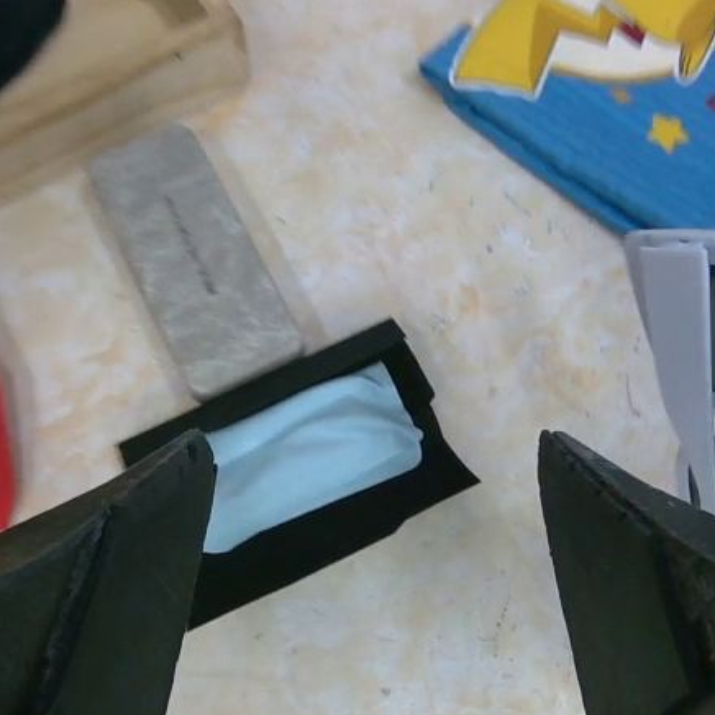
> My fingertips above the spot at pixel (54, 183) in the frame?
No
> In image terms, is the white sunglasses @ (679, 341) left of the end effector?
No
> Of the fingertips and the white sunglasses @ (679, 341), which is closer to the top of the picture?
The white sunglasses @ (679, 341)
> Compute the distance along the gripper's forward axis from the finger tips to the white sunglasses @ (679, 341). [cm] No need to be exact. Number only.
4
